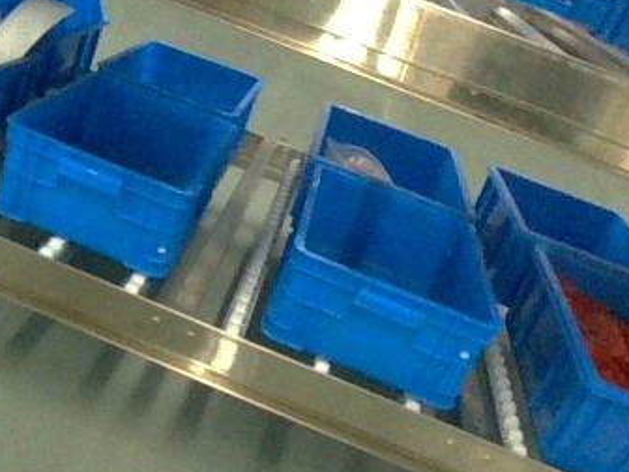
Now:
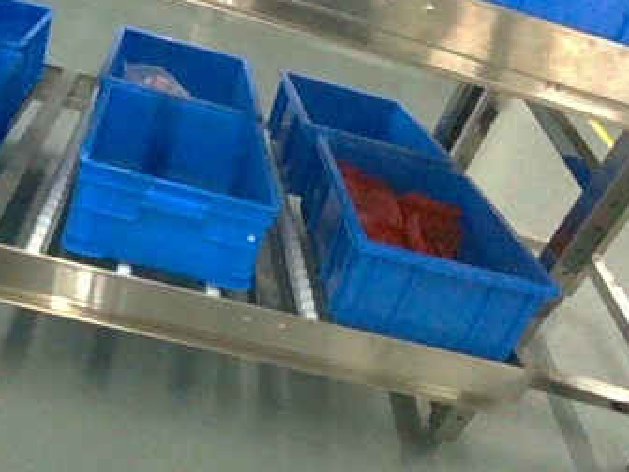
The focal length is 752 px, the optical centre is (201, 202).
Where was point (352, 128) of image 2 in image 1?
[572, 239]
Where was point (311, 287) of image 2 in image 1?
[518, 414]
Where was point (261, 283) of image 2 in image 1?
[467, 404]
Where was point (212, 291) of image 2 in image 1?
[411, 403]
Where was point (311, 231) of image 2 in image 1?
[518, 347]
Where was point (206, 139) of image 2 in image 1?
[412, 233]
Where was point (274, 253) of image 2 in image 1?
[482, 372]
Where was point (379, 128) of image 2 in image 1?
[595, 239]
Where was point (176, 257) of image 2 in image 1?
[379, 362]
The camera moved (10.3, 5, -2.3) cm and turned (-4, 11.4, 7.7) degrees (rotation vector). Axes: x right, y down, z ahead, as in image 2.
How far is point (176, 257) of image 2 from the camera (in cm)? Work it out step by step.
Match in image 1: (379, 362)
Lens distortion: small
With the camera's turn undone = (379, 362) rotated by (4, -11.4, -7.7) degrees = (241, 290)
Shift in x = 241 - 176 = 65 px
Pixels from centre = 241 - 201 = 40 px
Depth = (focal length × move right - pixels from centre × move ahead) / shift = (752 × 10.3 - 40 × (-2.3)) / 65 = (7745.6 - (-92)) / 65 = 7837.6 / 65 = 120.6 cm
